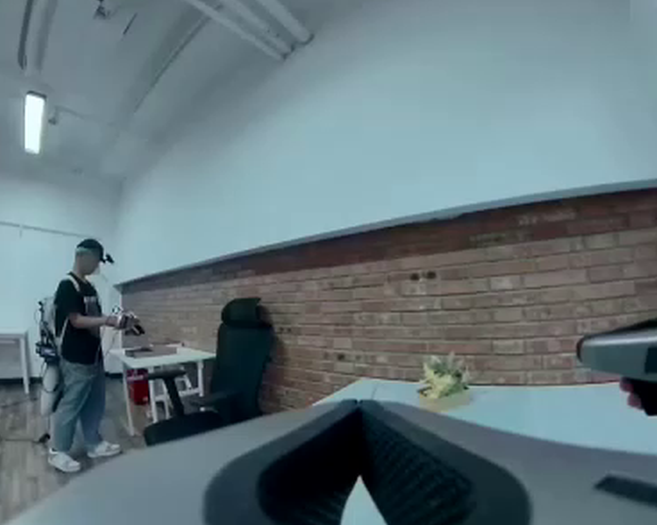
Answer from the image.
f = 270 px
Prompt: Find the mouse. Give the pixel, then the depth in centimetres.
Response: This photo doesn't show any mouse.

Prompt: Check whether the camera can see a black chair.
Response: Yes.

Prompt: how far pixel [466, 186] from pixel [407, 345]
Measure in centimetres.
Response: approx 67 cm

